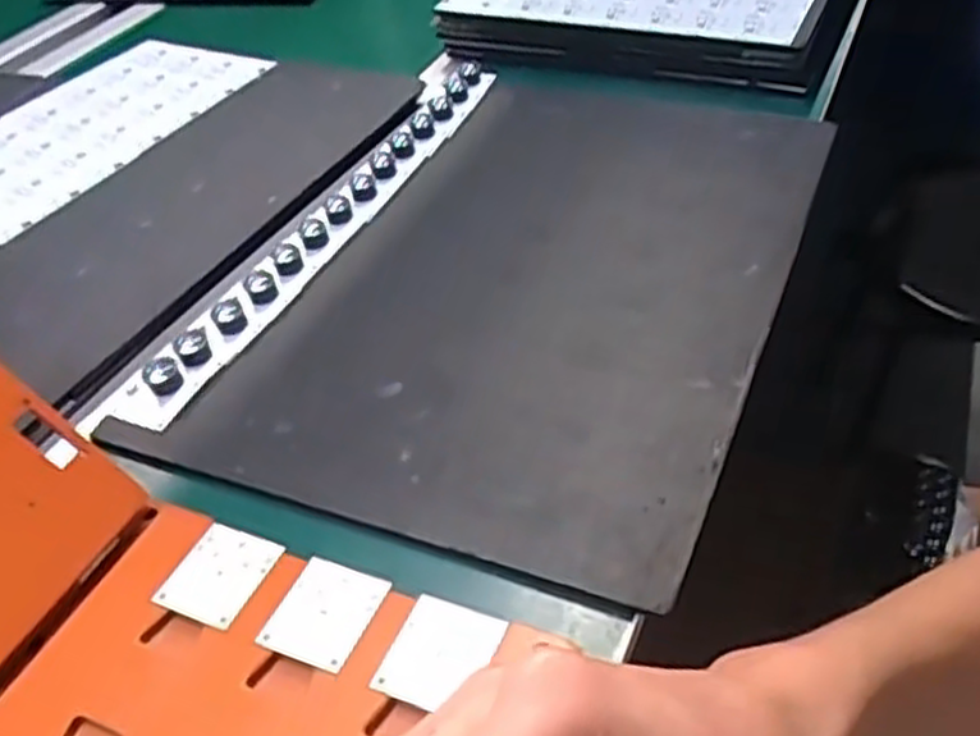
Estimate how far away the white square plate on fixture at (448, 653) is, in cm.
40.6
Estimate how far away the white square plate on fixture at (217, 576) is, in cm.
44.5
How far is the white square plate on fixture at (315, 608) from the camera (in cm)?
42.6
